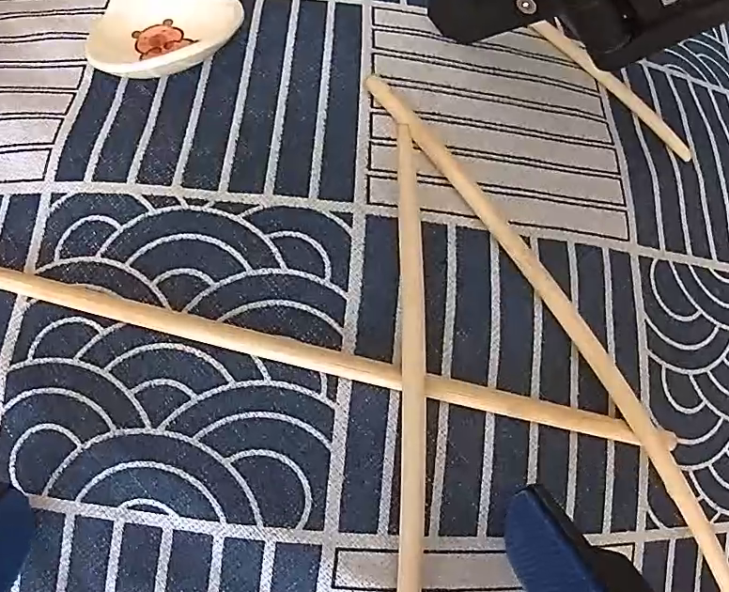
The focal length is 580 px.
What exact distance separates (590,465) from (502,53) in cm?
11.8

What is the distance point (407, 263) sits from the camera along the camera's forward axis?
13.1 centimetres

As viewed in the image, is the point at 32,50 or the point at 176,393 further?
the point at 32,50

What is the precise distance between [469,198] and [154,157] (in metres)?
0.076

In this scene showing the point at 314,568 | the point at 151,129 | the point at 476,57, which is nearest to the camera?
the point at 314,568

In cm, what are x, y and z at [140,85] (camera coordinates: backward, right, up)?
(-13.9, -5.8, 5.7)

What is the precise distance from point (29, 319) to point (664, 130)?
0.609ft

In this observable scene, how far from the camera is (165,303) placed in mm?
120

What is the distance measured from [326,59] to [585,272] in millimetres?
88

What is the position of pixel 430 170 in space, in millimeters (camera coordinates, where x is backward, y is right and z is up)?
(-143, 17, 31)

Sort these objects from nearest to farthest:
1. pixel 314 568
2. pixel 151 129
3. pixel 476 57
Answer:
pixel 314 568 → pixel 151 129 → pixel 476 57

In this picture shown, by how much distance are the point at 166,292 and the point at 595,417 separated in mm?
102

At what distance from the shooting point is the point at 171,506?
10.6 centimetres

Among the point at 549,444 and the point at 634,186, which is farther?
the point at 634,186

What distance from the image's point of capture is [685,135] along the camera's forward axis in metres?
0.167

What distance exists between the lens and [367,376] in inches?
4.74

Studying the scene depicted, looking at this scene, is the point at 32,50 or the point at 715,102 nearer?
the point at 32,50

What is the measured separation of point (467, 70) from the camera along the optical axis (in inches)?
6.19

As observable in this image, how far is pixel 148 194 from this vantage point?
12.7 centimetres

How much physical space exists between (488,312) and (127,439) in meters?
0.085

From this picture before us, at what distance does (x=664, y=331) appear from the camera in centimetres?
14.0

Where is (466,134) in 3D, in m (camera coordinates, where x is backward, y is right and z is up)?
(-0.149, 0.028, 0.043)

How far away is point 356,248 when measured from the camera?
0.132 metres
